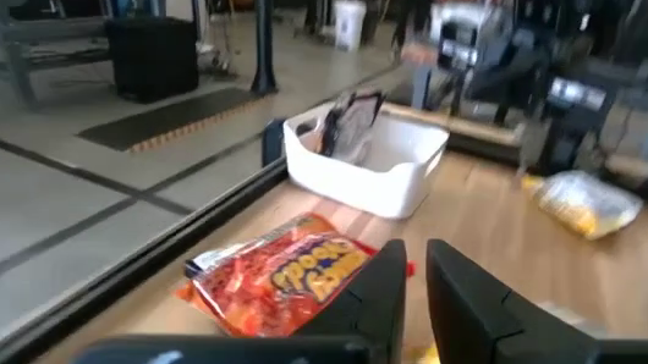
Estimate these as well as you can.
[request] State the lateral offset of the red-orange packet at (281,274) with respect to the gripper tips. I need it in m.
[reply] 0.09 m left
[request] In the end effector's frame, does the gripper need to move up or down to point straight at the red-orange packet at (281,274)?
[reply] down
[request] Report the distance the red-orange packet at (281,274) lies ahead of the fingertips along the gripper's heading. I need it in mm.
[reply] about 156 mm
